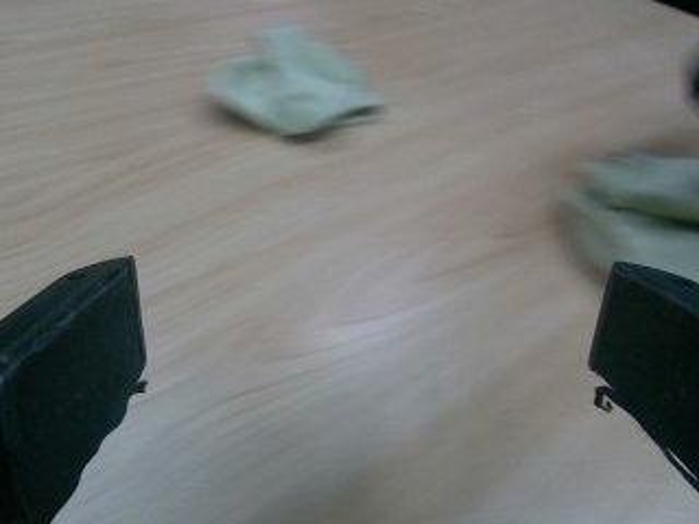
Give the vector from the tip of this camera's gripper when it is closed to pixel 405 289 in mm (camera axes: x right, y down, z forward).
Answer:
(18, 3, 72)

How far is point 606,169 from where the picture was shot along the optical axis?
24.2 cm

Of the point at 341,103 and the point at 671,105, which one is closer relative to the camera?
the point at 341,103

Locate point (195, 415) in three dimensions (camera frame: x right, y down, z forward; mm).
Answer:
(-47, 47, 140)

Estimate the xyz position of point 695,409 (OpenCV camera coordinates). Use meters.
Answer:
(0.051, 0.022, 0.073)

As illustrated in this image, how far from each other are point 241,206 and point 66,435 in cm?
15.1

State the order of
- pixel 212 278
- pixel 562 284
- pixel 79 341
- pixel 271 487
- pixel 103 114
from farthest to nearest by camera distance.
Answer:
pixel 103 114 > pixel 562 284 > pixel 212 278 > pixel 271 487 > pixel 79 341

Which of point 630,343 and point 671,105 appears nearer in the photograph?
point 630,343

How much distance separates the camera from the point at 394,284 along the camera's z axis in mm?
187

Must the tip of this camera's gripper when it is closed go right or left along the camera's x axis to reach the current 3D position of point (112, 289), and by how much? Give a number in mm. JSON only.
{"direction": "left", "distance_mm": 42}

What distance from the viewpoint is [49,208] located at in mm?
191

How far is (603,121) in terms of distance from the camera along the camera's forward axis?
0.996 feet

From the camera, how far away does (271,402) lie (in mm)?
147

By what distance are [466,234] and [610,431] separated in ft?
0.306

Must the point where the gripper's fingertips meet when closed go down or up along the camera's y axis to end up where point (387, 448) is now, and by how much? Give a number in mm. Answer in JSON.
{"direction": "down", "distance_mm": 48}

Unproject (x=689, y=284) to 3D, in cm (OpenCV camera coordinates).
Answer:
(5.6, 0.4, 8.2)

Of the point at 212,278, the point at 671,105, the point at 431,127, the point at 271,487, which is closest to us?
the point at 271,487

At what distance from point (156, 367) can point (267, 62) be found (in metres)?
0.188

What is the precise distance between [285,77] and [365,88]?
2.10 inches

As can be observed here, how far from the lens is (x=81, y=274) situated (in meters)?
0.078

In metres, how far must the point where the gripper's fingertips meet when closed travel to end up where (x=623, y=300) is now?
0.053

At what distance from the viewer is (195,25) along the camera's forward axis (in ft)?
1.088

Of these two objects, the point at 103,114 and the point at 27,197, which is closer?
the point at 27,197

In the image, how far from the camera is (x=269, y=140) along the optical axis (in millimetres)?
244

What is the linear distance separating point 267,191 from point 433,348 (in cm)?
10.4

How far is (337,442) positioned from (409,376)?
3.4cm

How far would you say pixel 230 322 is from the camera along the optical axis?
165 mm
